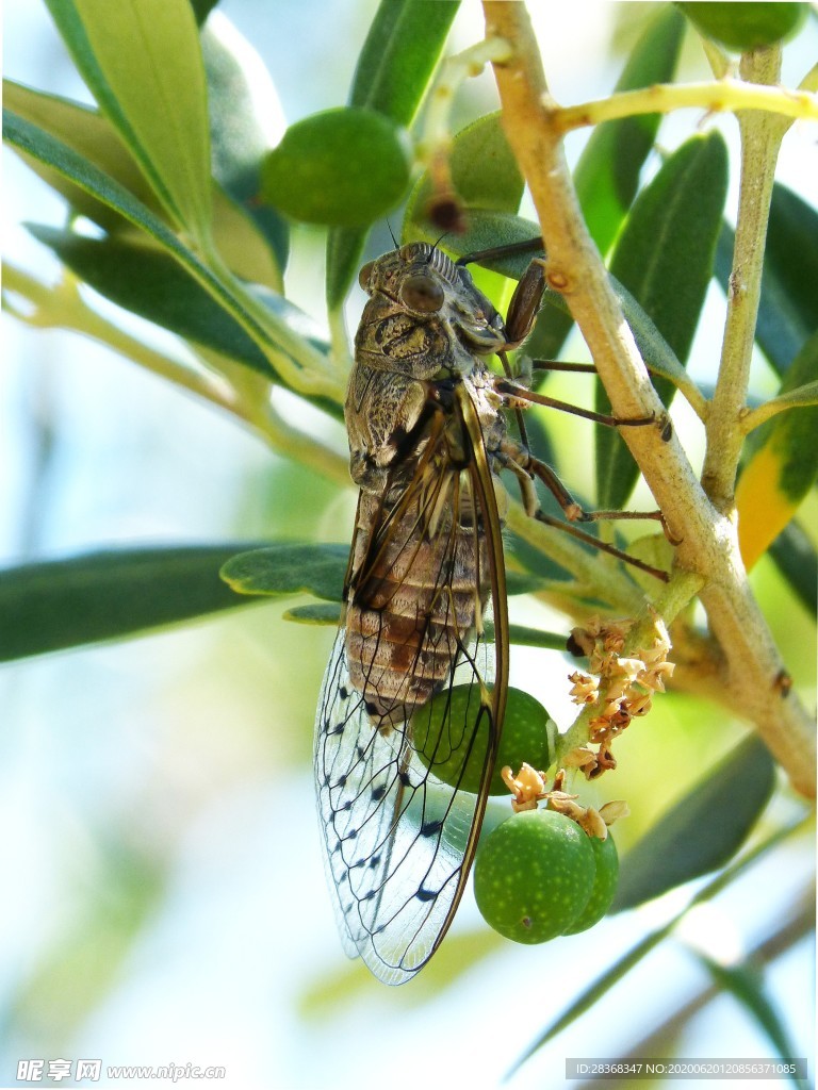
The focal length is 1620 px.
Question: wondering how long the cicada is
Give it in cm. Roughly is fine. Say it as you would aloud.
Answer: six centimetres

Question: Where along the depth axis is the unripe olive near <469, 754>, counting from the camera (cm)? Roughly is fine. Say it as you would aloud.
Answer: eleven centimetres

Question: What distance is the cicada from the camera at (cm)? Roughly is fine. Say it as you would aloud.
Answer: thirteen centimetres

